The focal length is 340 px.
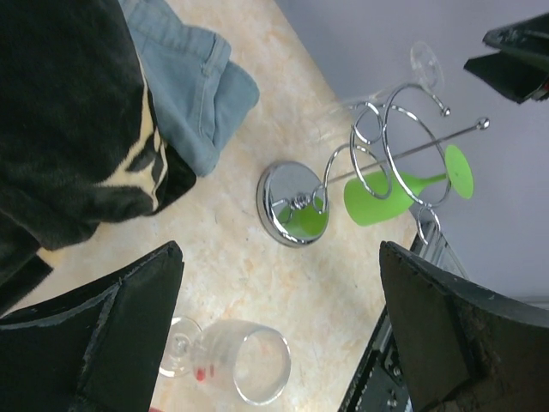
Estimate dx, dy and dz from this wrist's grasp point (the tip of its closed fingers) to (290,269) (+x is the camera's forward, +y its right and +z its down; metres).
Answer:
(0.389, 0.017, 0.082)

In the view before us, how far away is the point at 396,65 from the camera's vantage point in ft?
2.254

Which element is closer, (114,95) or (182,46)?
(114,95)

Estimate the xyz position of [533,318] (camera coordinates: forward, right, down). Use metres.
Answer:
(0.067, 0.051, 0.022)

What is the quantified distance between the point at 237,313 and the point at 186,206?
0.163 m

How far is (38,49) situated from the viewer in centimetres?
19.2

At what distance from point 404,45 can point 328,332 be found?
562 mm

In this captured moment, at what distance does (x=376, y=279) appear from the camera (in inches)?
26.25

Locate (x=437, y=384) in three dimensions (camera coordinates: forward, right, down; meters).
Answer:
(0.093, 0.045, 0.050)

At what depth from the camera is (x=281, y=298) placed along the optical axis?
1.686 feet

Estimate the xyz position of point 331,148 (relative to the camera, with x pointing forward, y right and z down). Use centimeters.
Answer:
(67.6, 10.6, -11.6)

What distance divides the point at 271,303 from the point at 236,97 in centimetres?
30.8

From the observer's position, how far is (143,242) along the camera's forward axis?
40.6cm

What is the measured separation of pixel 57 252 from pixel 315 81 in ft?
1.836

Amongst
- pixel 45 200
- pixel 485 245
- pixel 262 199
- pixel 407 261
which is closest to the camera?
pixel 407 261

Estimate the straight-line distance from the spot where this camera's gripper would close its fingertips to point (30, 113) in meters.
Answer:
0.168

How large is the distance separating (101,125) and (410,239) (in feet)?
2.324

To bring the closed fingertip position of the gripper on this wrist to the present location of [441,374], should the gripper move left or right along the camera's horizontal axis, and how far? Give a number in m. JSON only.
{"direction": "right", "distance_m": 0.043}

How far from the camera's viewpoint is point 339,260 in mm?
613

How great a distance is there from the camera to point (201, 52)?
0.451 metres

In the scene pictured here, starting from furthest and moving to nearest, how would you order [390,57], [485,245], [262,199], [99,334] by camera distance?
1. [485,245]
2. [390,57]
3. [262,199]
4. [99,334]

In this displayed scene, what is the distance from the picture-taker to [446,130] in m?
0.711

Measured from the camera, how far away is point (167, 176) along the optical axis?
1.396 feet

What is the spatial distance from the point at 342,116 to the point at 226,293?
18.22 inches

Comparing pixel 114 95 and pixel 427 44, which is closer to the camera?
pixel 114 95

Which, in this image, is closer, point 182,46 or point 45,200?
point 45,200

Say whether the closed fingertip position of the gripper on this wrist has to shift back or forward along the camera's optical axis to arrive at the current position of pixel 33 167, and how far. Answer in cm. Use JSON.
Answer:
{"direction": "forward", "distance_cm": 5.4}
